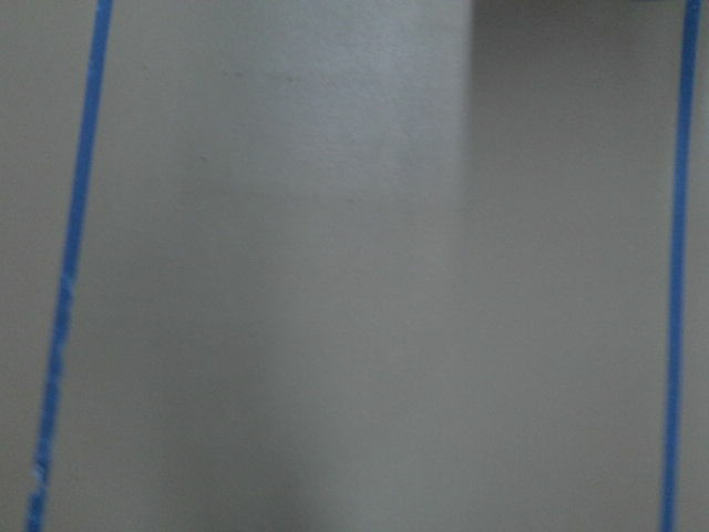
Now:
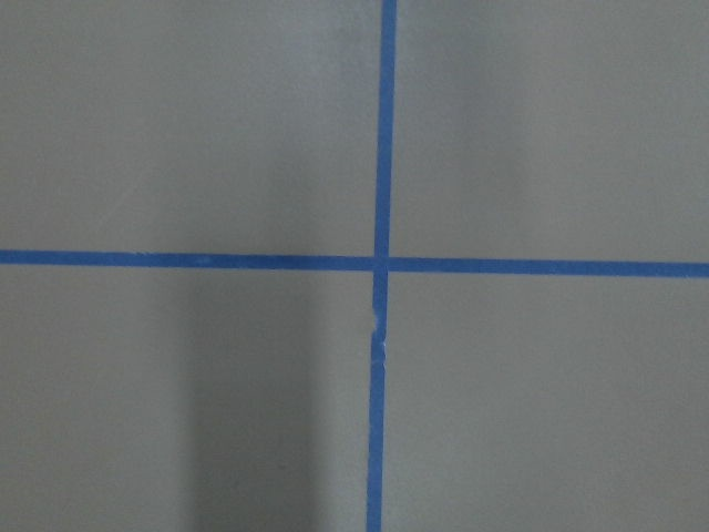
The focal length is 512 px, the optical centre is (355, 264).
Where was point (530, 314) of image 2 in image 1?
out of view
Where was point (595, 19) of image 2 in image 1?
out of view
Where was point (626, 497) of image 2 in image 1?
out of view
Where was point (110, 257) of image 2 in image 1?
out of view
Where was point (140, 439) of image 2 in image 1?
out of view
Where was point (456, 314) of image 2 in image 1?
out of view
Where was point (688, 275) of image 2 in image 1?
out of view
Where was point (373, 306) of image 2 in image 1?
out of view
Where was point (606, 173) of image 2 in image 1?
out of view
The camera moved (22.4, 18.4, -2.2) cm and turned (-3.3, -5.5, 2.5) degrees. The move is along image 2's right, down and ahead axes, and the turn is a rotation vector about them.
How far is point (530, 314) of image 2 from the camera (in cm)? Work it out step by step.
Same point in image 1: out of view, so can't triangulate
Depth by eye: about 34.2 cm
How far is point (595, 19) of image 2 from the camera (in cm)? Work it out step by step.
Same point in image 1: out of view, so can't triangulate
Depth by eye: about 34.3 cm
